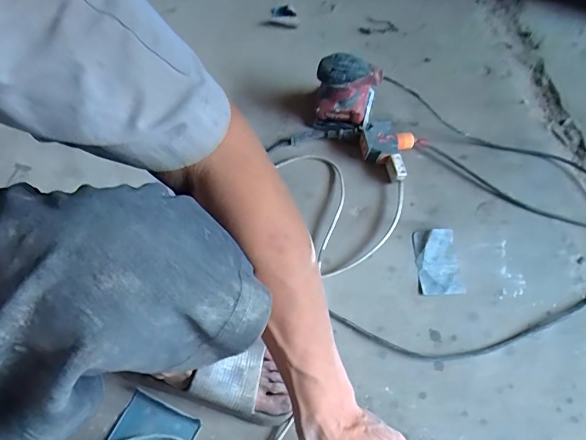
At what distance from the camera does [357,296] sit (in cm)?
65.8

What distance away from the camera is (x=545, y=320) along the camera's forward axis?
24.62 inches

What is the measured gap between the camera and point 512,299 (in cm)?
64.8

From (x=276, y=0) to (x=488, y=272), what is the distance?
76.3cm

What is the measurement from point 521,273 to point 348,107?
40.7 cm

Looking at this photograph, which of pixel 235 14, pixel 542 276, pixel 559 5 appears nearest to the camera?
pixel 542 276

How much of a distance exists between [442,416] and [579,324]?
0.251 meters

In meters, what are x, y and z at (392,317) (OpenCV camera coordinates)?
(0.155, 0.152, 0.645)

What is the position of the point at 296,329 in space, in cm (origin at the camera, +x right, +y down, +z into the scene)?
(0.3, 7.9, 30.0)

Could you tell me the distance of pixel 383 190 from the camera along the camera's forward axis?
746 mm

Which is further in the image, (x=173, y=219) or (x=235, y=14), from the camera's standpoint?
(x=235, y=14)

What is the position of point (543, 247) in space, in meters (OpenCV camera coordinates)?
(0.402, 0.045, 0.665)

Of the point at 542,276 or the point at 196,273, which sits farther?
the point at 542,276

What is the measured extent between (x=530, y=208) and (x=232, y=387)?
56.0 cm

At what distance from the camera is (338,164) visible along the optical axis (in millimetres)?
778

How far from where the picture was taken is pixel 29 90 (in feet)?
0.638

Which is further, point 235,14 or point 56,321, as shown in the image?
point 235,14

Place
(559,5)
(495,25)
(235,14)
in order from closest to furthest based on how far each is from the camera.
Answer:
(559,5) < (495,25) < (235,14)

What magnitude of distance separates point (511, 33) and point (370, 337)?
0.701 meters

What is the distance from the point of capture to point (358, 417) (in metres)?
0.346

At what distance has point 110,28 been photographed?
0.654 feet

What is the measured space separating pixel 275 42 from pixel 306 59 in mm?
136

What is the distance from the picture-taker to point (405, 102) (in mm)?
789
